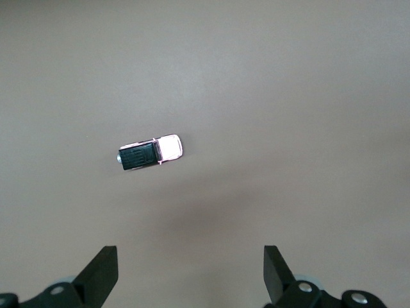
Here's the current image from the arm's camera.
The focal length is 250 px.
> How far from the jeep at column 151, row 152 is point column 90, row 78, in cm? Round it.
About 20 centimetres.
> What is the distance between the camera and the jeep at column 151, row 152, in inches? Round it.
About 20 inches.
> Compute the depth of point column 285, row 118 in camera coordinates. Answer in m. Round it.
About 0.54 metres.
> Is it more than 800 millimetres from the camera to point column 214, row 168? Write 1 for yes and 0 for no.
0
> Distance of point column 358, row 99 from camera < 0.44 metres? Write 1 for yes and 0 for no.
0
